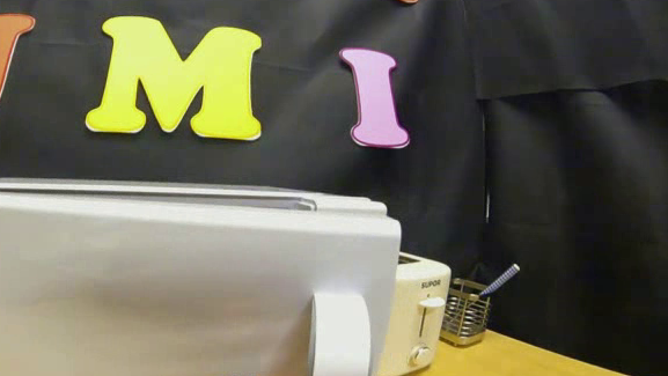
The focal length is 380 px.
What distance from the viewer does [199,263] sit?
0.126m

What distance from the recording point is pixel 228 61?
0.710 metres

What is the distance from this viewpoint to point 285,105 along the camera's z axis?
768 mm

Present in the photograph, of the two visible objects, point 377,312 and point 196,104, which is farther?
point 196,104

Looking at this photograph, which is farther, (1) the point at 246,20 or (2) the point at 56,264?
(1) the point at 246,20

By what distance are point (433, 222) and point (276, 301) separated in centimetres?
85.7

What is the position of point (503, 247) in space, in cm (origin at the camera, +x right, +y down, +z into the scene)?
(49.7, 17.7, 98.4)

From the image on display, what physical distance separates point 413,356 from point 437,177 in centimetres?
65.0

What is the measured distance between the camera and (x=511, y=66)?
991 millimetres

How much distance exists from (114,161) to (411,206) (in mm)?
682

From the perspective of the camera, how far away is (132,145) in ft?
1.969

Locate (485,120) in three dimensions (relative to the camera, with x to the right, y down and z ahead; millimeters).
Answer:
(481, -241, 1078)

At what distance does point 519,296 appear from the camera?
0.921m

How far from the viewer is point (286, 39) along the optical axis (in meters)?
0.785

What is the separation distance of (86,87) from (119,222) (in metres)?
0.610

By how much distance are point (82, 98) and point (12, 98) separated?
0.140 meters

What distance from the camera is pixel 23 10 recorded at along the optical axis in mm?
456

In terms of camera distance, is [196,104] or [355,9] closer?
[196,104]

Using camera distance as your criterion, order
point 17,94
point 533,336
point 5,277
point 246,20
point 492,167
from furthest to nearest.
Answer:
1. point 492,167
2. point 533,336
3. point 246,20
4. point 17,94
5. point 5,277

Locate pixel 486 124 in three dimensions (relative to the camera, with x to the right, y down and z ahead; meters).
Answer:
(0.476, -0.225, 1.062)

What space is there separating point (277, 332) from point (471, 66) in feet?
3.876

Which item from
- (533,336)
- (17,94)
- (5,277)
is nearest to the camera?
(5,277)

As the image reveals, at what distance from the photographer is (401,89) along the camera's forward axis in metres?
0.928
